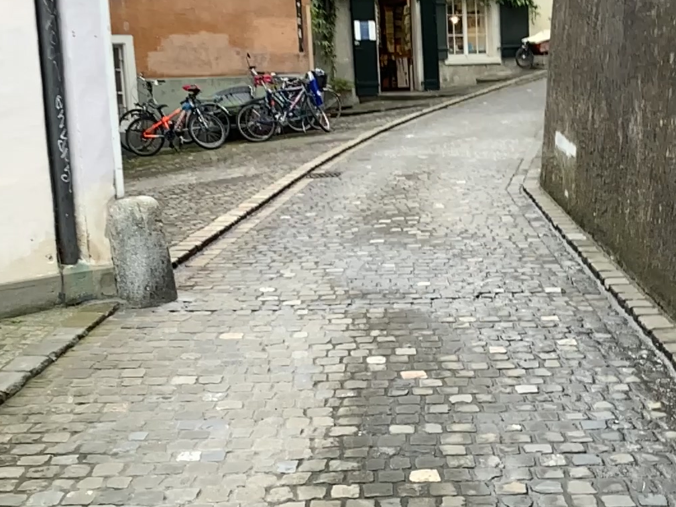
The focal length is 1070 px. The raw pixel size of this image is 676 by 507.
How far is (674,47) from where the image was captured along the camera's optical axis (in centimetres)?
484

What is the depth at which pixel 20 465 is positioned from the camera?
3.56m

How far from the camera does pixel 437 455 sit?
3.50m

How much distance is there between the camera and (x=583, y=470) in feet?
10.9

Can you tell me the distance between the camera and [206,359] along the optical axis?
456 cm

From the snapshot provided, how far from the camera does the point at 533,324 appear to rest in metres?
4.83

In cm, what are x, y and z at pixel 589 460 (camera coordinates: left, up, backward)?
(-81, -67, -340)

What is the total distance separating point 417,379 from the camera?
4201 millimetres

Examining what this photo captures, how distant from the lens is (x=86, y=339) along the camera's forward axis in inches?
191

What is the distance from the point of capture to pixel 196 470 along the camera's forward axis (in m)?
3.47
